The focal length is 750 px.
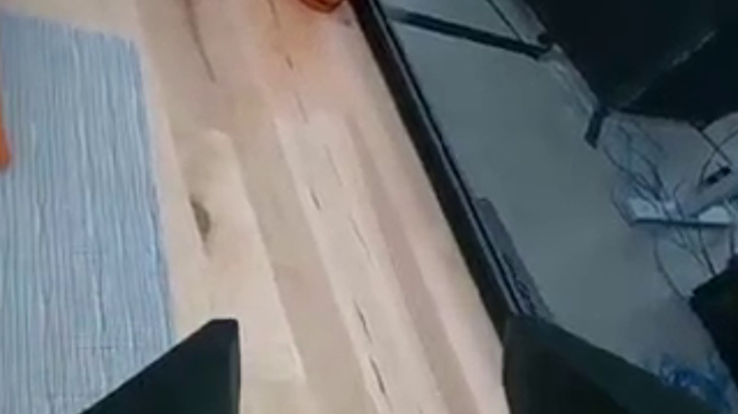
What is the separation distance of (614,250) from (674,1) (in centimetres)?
101.1

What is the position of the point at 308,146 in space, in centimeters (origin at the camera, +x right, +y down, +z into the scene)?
(-4.7, -4.5, 55.9)

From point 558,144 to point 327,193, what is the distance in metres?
2.29

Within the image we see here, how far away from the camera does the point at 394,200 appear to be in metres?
0.59

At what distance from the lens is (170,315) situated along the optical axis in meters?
0.41

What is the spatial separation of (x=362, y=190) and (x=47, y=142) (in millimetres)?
235

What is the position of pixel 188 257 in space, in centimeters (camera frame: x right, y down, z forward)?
(-10.8, 3.0, 43.6)

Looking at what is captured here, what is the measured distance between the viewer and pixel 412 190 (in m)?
0.60

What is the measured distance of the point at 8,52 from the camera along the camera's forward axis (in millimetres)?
435

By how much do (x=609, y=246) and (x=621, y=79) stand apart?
2.752 feet

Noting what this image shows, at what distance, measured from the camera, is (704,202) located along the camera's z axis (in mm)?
2998

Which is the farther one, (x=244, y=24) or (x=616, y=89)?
(x=616, y=89)

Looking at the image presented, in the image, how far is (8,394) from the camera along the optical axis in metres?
0.33

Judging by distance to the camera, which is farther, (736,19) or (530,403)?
(736,19)

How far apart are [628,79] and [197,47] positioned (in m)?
2.76

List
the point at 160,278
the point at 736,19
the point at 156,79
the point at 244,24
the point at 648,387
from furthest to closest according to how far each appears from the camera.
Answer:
the point at 736,19, the point at 244,24, the point at 156,79, the point at 160,278, the point at 648,387

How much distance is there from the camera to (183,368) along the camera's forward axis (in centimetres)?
8.3

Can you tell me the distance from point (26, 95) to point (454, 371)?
329 mm

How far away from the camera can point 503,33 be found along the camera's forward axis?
2.98 metres

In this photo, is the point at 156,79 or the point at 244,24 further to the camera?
the point at 244,24

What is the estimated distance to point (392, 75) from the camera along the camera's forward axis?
0.67m

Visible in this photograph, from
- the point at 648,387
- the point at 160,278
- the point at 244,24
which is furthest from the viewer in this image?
the point at 244,24

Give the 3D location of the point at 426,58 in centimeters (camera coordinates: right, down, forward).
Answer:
(18.2, -48.9, 251.0)
